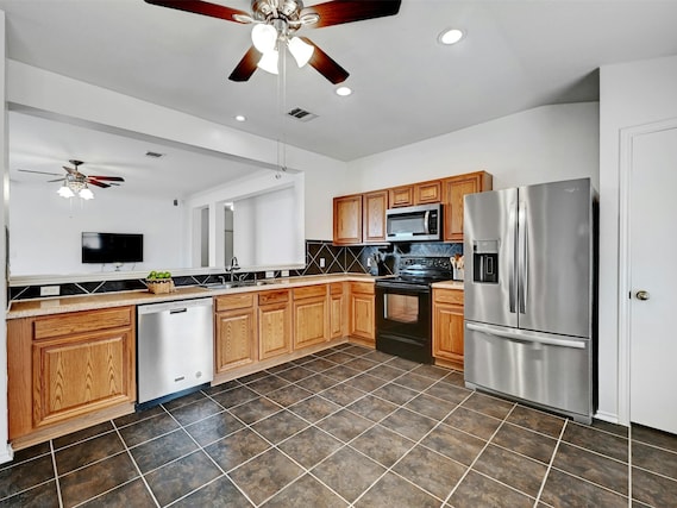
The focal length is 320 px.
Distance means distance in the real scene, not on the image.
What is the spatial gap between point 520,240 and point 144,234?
7239 mm

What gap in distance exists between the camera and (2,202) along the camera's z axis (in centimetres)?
186

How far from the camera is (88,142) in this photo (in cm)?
390

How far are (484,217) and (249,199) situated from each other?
468 centimetres

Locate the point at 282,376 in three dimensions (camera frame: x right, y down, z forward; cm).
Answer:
(-55, 120, 315)

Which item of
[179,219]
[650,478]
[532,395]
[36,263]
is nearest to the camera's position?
[650,478]

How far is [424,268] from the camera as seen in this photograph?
3999 mm

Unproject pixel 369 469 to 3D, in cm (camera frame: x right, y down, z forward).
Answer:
(17, 121, 180)

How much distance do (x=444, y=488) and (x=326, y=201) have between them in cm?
367

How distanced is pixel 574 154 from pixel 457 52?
1.66m

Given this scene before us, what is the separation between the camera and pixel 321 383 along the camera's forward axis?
2.96 m

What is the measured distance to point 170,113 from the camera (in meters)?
3.05

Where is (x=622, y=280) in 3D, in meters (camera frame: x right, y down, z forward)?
(1.99, 0.18, 2.27)

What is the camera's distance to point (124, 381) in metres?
2.36

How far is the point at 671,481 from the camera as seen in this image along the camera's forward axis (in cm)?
171

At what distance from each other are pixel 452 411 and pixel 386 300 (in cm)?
151

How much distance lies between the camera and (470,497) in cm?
159

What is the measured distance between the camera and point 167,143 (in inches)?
124

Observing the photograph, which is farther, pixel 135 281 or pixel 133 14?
pixel 135 281

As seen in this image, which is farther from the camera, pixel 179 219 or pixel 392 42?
pixel 179 219

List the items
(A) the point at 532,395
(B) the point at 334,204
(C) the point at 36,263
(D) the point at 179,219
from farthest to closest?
1. (D) the point at 179,219
2. (C) the point at 36,263
3. (B) the point at 334,204
4. (A) the point at 532,395

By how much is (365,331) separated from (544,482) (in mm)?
2446
